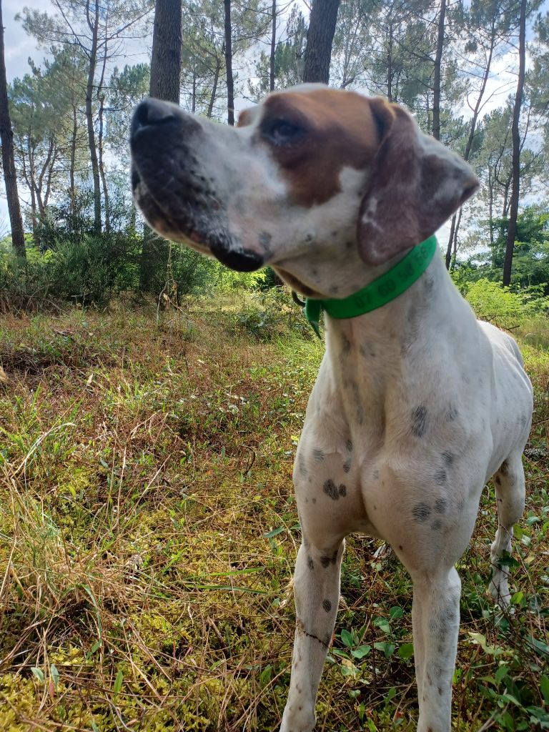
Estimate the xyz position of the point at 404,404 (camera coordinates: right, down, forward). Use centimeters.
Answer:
(39, 11, 141)

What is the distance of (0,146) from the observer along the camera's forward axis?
36.4 feet

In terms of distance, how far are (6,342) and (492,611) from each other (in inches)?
195

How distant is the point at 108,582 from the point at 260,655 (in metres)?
0.72

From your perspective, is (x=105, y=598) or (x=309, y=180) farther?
(x=105, y=598)

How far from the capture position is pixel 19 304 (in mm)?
8031

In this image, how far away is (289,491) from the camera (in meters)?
3.02

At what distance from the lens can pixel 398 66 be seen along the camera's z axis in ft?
59.2

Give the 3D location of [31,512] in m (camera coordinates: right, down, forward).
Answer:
(-1.17, 0.70, 2.26)

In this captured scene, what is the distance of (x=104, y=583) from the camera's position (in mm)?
2059

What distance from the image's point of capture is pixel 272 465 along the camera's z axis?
324 cm

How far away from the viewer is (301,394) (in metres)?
4.42

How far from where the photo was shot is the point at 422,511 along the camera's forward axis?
1381mm

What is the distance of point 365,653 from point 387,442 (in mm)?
958

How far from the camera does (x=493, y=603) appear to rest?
2.17 m

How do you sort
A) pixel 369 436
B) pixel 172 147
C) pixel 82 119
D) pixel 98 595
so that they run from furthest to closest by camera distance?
pixel 82 119, pixel 98 595, pixel 369 436, pixel 172 147

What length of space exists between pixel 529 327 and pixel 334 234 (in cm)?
989

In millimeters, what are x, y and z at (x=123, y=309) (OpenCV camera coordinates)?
(-2495, -938, 7773)

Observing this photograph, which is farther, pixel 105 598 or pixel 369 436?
pixel 105 598

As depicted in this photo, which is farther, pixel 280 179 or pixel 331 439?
pixel 331 439

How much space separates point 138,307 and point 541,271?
15418 millimetres

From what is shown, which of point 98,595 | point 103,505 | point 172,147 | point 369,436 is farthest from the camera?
point 103,505

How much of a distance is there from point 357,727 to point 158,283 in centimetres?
771
